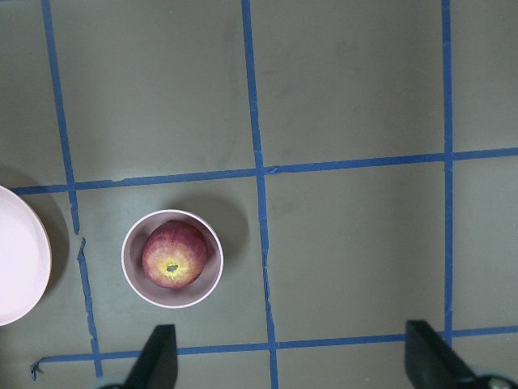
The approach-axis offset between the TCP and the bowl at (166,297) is 291 mm.
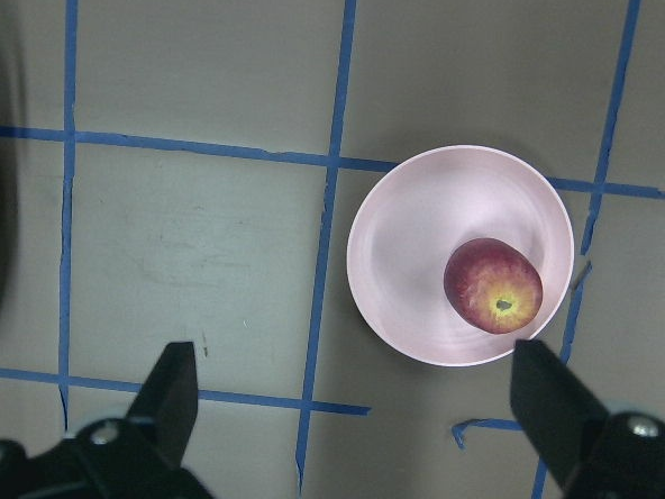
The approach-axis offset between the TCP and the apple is 251 mm.
